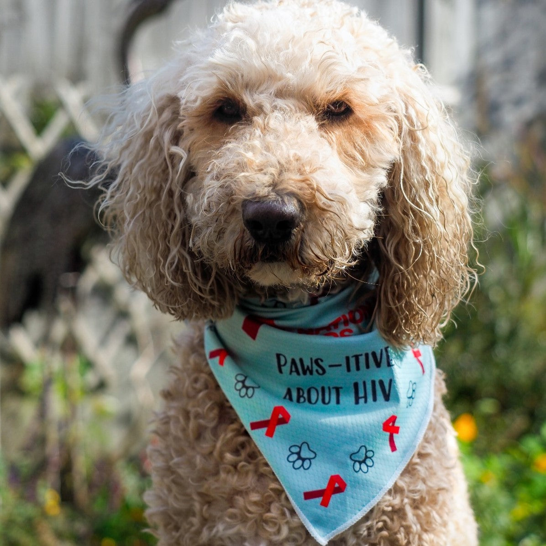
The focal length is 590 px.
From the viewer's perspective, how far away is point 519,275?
373cm

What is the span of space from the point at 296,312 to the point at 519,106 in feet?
10.7

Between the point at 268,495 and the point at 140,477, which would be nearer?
the point at 268,495

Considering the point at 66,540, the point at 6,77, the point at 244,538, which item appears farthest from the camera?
the point at 6,77

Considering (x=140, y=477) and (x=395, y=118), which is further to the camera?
(x=140, y=477)

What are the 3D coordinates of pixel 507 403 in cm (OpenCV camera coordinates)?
(139, 77, 349)

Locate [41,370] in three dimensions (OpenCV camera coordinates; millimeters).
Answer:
(-1224, 517, 3119)

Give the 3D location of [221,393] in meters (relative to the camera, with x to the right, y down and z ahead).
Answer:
(-0.14, 0.32, 1.56)

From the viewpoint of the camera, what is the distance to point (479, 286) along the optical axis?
11.1 feet

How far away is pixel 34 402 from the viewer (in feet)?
10.6

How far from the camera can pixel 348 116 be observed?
4.52 ft

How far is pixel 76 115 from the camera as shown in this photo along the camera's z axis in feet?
10.4

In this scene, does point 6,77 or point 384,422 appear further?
point 6,77

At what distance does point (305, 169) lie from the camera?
1.23m

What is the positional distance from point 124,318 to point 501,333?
230 cm

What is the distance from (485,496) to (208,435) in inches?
61.7

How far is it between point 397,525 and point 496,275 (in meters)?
2.65

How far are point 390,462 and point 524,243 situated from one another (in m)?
2.68

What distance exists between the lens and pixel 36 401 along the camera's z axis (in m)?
3.23

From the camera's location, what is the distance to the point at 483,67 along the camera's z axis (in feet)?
13.1

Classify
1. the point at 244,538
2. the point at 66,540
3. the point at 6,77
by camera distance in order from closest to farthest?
the point at 244,538 → the point at 66,540 → the point at 6,77

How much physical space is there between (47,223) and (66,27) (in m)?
1.34

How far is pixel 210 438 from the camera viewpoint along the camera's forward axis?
1.50 meters
